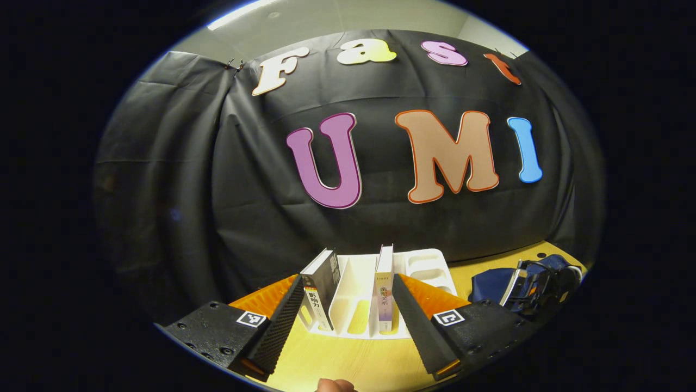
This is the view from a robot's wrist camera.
Input: which is nearer, the spot at pixel (297, 280) or the spot at pixel (323, 270)
Answer in JSON.
Output: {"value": "spot at pixel (297, 280)"}
Input: What's the 3D distance the spot at pixel (297, 280) to the spot at pixel (345, 188), in metres? Answer in JSON.
Output: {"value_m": 0.480}
Input: How far is the spot at pixel (345, 188) from where the picture was taken, in metres? Answer in JSON.
Output: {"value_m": 0.592}
Input: What is the distance between the camera and the spot at pixel (277, 286), in metres? Answer in JSON.
Output: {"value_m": 0.114}
Input: Depth estimate for the spot at pixel (448, 95), please. Measure in metres. Answer in JSON.
Output: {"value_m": 0.429}
Input: distance from camera to the spot at pixel (373, 244), in metres? Answer in JSON.
Output: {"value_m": 0.623}
Input: The spot at pixel (402, 281) is how far from the spot at pixel (277, 286), in metres? Answer in JSON.
Output: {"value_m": 0.102}
